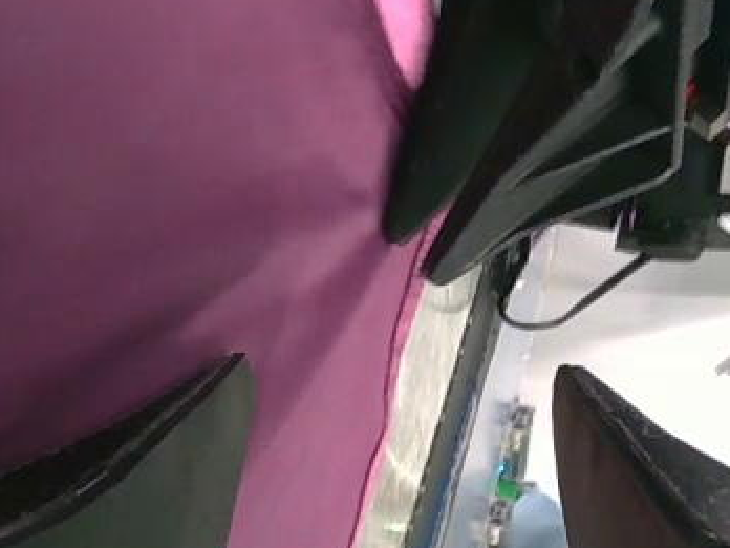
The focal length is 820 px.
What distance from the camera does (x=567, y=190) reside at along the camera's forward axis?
23.6 centimetres

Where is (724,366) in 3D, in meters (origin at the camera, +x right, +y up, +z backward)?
(0.520, -0.133, -1.146)

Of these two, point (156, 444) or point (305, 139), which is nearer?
point (156, 444)

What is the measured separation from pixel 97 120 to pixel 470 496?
0.583m

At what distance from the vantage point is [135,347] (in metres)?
0.128

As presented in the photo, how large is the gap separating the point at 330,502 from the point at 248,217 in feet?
0.422

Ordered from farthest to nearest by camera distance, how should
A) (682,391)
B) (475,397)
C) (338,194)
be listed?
(682,391) → (475,397) → (338,194)

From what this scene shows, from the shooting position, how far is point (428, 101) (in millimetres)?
229

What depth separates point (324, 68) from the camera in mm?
178

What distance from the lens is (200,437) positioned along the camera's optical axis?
4.80 inches

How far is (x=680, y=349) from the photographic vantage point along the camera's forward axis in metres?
1.216

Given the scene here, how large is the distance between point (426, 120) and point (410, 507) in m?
0.236

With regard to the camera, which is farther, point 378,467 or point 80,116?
point 378,467

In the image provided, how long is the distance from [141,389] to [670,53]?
139 millimetres

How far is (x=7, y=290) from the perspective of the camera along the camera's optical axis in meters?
0.099

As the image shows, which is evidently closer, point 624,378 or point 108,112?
point 108,112

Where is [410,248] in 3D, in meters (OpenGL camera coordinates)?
(0.016, 0.009, -0.280)

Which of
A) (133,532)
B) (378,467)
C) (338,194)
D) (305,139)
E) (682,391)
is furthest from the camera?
(682,391)

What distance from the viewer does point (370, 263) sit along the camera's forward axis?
9.44 inches

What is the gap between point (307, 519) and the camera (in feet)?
0.769

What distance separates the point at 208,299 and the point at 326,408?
0.089m

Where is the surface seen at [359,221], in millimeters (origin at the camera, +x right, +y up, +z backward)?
(-1, 14, -224)

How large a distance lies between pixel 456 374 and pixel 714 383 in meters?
0.852
